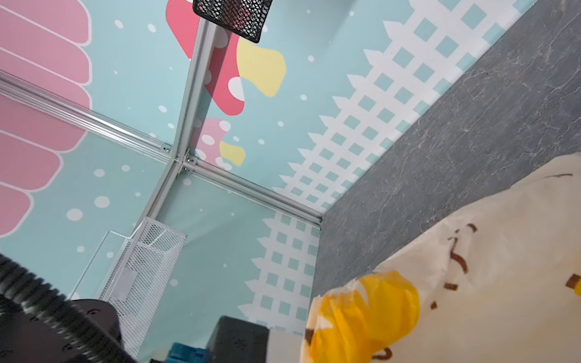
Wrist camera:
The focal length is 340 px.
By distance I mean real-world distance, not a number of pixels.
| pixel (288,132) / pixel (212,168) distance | 26 cm |
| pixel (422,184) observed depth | 55 cm |
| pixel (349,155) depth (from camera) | 83 cm |
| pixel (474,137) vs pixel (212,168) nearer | pixel (474,137) |
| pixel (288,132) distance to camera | 82 cm |
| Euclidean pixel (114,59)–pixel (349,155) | 53 cm |
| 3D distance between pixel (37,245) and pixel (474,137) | 84 cm |
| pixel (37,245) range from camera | 76 cm |
